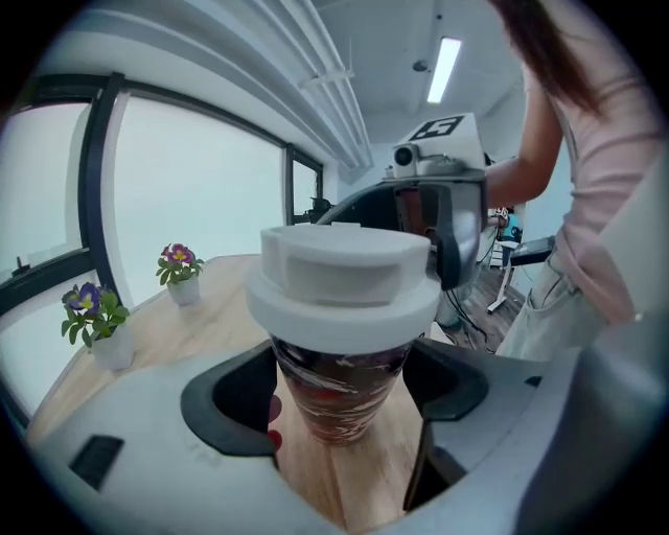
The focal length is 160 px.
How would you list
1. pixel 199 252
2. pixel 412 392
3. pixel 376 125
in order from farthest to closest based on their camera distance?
pixel 376 125, pixel 199 252, pixel 412 392

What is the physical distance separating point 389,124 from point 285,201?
290.0cm

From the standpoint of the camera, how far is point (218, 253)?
1038 mm

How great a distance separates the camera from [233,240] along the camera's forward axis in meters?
1.156

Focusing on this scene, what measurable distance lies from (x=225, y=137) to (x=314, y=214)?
1.122 meters

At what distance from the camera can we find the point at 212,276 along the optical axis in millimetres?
505

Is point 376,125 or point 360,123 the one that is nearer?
point 360,123

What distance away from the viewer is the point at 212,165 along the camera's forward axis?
833 millimetres

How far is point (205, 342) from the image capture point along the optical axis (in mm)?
218

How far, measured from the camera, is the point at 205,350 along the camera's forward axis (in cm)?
20.0

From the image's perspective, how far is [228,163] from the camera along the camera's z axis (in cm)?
94.9

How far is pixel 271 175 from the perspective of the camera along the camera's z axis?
1.428m

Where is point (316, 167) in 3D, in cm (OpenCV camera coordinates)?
(-33.9, -149.8, 216.3)

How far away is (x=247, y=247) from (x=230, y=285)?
102.4 cm

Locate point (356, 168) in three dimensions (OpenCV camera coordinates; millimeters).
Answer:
(394, -2075, 3040)

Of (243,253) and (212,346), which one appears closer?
(212,346)

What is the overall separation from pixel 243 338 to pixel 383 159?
3.660 metres
